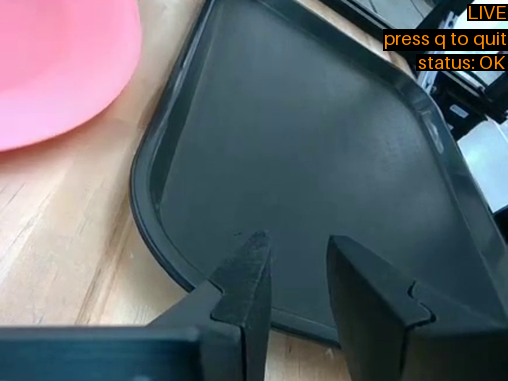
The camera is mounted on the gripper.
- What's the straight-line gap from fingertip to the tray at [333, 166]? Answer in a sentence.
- Distance from the claw tips to the tray at [333, 166] is estimated at 7.2 in.
